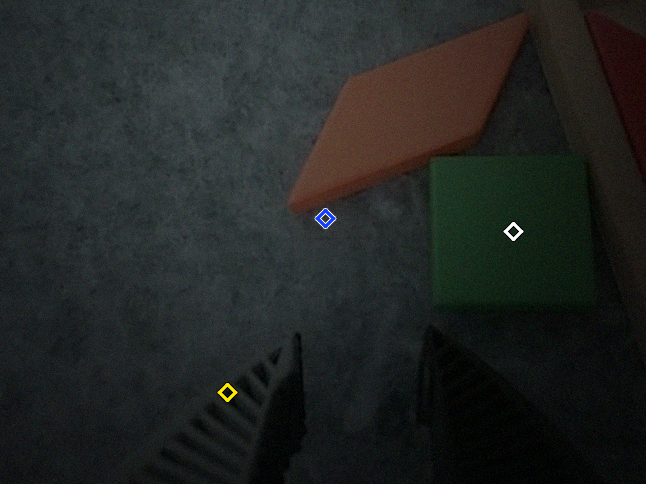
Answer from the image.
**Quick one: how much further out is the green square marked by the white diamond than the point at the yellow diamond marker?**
0.030 metres

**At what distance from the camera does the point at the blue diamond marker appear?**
0.158 metres

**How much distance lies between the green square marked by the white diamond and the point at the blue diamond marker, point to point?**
0.044 metres

